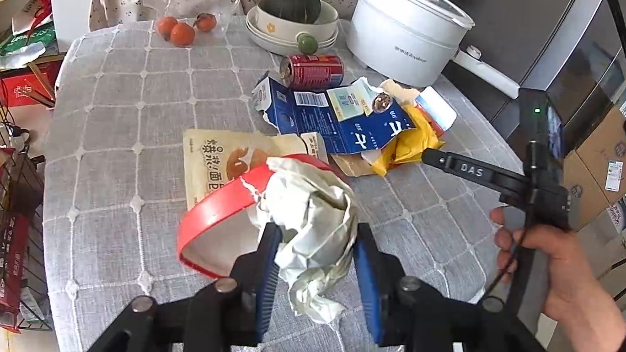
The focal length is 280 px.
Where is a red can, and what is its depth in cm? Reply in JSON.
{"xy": [314, 72], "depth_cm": 38.5}
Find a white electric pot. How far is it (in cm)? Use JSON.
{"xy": [408, 31], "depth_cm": 42.2}
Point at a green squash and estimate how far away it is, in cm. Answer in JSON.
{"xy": [291, 2], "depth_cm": 41.2}
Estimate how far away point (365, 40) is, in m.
0.480
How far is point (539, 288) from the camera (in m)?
0.168
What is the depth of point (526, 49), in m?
0.535
